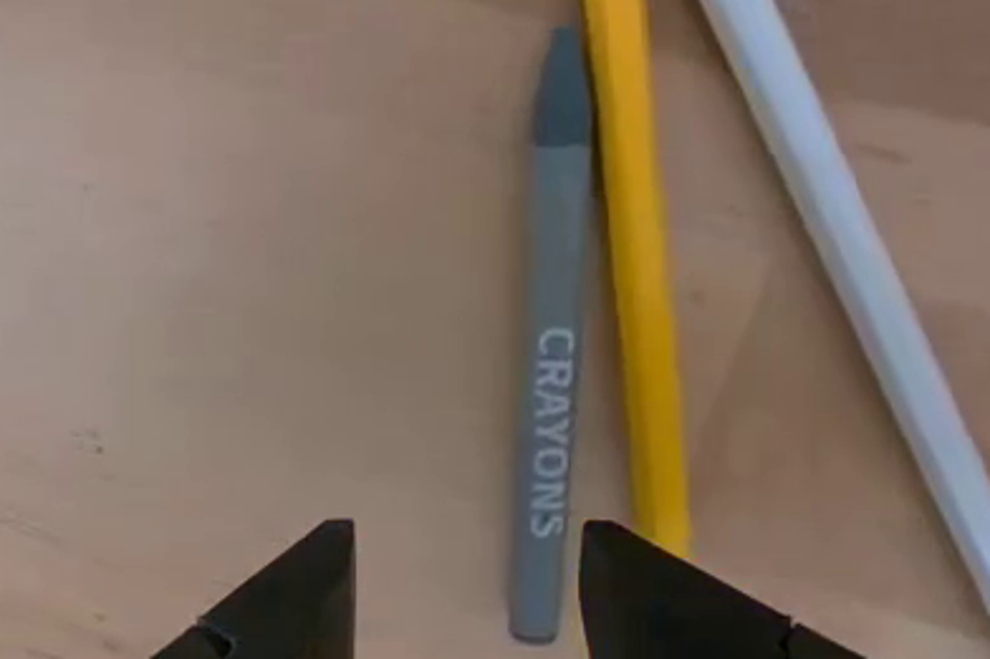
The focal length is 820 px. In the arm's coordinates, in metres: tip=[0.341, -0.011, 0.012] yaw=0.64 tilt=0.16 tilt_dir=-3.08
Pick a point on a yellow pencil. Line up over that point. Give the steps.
Yellow pencil: at (632, 253)
Spot straight below the gripper: (484, 496)
Offset right in the picture ≈ 0.019 m
Offset up in the picture ≈ 0.038 m
Picture right, in the arm's axes = (cos(yaw), sin(yaw)) = (cos(0.64), sin(0.64)) = (0.802, 0.597)
Picture up, in the arm's axes = (-sin(yaw), cos(yaw)) = (-0.597, 0.802)
Move = offset right * picture right + offset up * picture up = 0.019 * (0.802, 0.597) + 0.038 * (-0.597, 0.802) = (-0.007, 0.042) m
Goal = tip + move = (0.341, -0.011) + (-0.007, 0.042) = (0.334, 0.031) m
Distance to move = sqrt((-0.007)^2 + 0.042^2) = 0.043 m
Already lined up (within 0.02 m)? 0.043 >= 0.02, so no
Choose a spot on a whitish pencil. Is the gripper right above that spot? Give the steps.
Whitish pencil: at (890, 349)
Spot straight below the gripper: (484, 496)
Offset right in the picture ≈ 0.055 m
Offset up in the picture ≈ 0.025 m
Picture right, in the arm's axes = (cos(yaw), sin(yaw)) = (cos(0.64), sin(0.64)) = (0.802, 0.597)
Picture up, in the arm's axes = (-sin(yaw), cos(yaw)) = (-0.597, 0.802)
Move = offset right * picture right + offset up * picture up = 0.055 * (0.802, 0.597) + 0.025 * (-0.597, 0.802) = (0.029, 0.053) m
Goal = tip + move = (0.341, -0.011) + (0.029, 0.053) = (0.370, 0.042) m
Distance to move = sqrt(0.029^2 + 0.053^2) = 0.060 m
Lined up (within 0.02 m)? 0.060 >= 0.02, so no
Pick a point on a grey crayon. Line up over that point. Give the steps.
Grey crayon: at (546, 354)
Spot straight below the gripper: (484, 496)
Offset right in the picture ≈ 0.007 m
Offset up in the picture ≈ 0.023 m
Picture right, in the arm's axes = (cos(yaw), sin(yaw)) = (cos(0.64), sin(0.64)) = (0.802, 0.597)
Picture up, in the arm's axes = (-sin(yaw), cos(yaw)) = (-0.597, 0.802)
Move = offset right * picture right + offset up * picture up = 0.007 * (0.802, 0.597) + 0.023 * (-0.597, 0.802) = (-0.008, 0.023) m
Goal = tip + move = (0.341, -0.011) + (-0.008, 0.023) = (0.333, 0.012) m
Distance to move = sqrt((-0.008)^2 + 0.023^2) = 0.024 m
Already lined up (within 0.02 m)? 0.024 >= 0.02, so no
